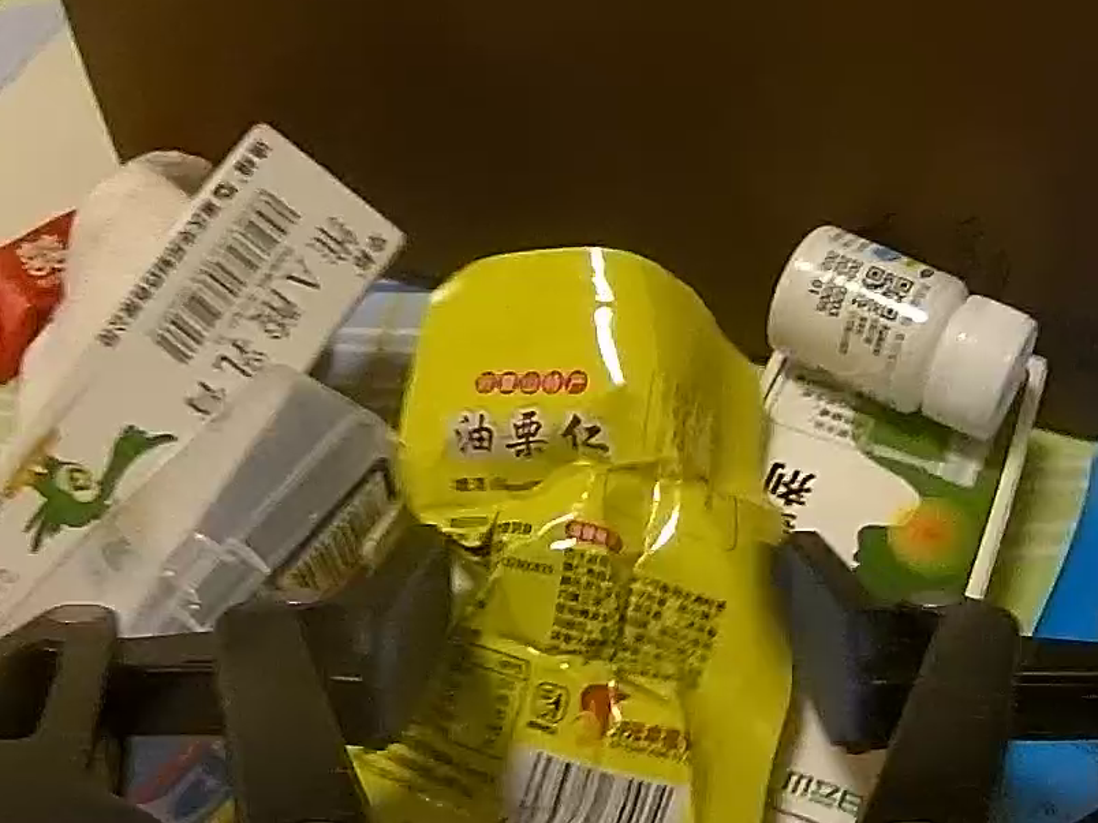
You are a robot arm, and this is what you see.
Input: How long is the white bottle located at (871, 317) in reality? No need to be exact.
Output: 5 cm
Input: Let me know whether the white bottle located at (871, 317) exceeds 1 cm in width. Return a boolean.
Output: true
